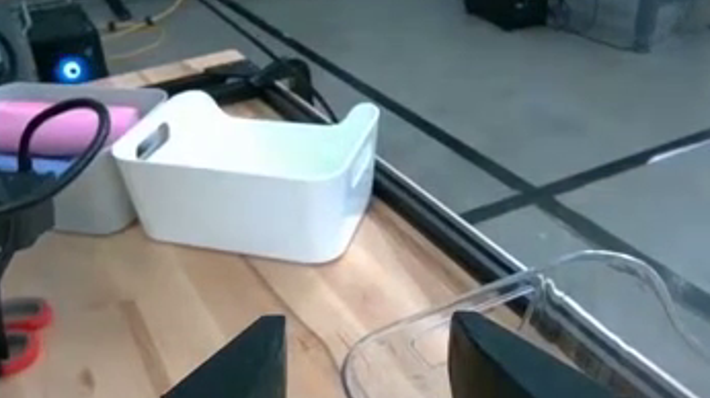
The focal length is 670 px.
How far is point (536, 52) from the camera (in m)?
3.116
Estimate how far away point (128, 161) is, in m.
0.519
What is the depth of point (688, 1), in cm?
320.3
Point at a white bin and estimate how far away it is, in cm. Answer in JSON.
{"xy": [251, 187], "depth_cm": 49.5}
